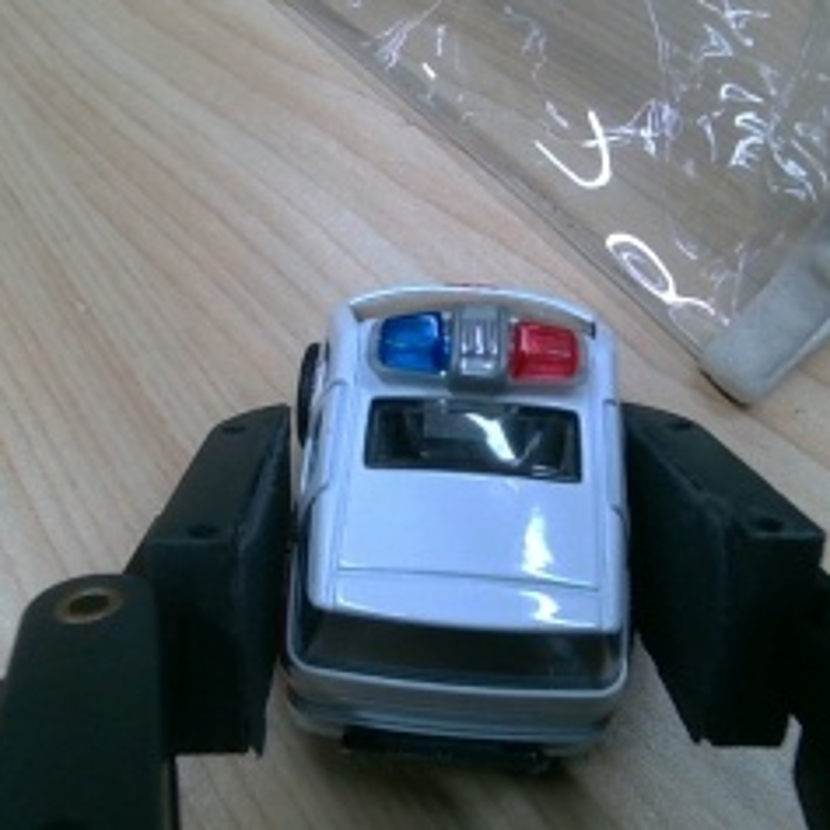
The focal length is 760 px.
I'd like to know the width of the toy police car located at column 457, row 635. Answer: approximately 1.3 inches
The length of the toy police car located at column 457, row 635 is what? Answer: approximately 2.0 inches
